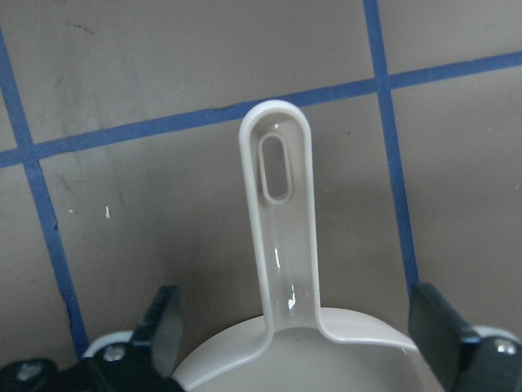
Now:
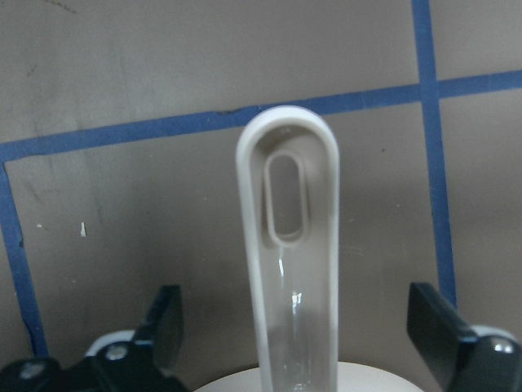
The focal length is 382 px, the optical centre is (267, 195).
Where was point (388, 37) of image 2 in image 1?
[347, 43]
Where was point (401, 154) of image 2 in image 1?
[364, 136]
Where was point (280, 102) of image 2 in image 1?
[264, 98]
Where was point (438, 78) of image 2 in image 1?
[389, 73]
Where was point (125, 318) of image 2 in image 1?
[146, 284]
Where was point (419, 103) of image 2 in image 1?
[375, 93]
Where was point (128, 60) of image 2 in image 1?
[138, 70]
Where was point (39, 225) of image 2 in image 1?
[71, 211]
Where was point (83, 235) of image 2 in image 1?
[108, 217]
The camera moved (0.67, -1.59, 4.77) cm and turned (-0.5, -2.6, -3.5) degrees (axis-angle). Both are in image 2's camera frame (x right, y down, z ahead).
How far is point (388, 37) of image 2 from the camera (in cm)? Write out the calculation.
Match in image 1: (347, 43)
Lens distortion: small
With the camera's turn undone = (347, 43) rotated by (0.5, 2.6, 3.5) degrees = (375, 43)
Shift in x = 375 - 388 = -13 px
Pixels from centre = 375 - 267 = 108 px
Depth = (focal length * move right - pixels from centre * move ahead) / shift = (382 * 0.67 - 108 * 4.77) / (-13) = (255.94 - 515.16) / (-13) = -259.22 / (-13) = 19.9 cm
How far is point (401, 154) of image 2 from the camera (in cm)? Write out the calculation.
Match in image 1: (364, 136)
Lens distortion: small
With the camera's turn undone = (364, 136) rotated by (0.5, 2.6, 3.5) degrees = (386, 138)
Shift in y = 138 - 154 = -16 px
Pixels from centre = 138 - 195 = -57 px
Depth = (focal length * move down - pixels from centre * move ahead) / shift = (382 * (-1.59) - (-57) * 4.77) / (-16) = (-607.38 - (-271.89)) / (-16) = -335.49 / (-16) = 21.0 cm
